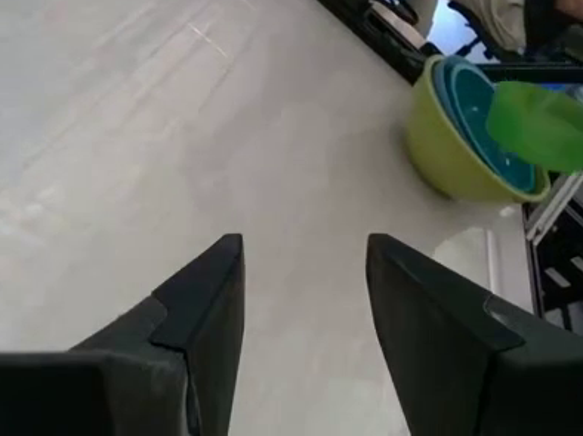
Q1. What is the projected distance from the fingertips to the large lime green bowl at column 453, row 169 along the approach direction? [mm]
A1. 349

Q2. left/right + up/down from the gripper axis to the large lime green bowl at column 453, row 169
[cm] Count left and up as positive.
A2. -17.7, -10.1

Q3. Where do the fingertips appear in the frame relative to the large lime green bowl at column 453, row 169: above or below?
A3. below

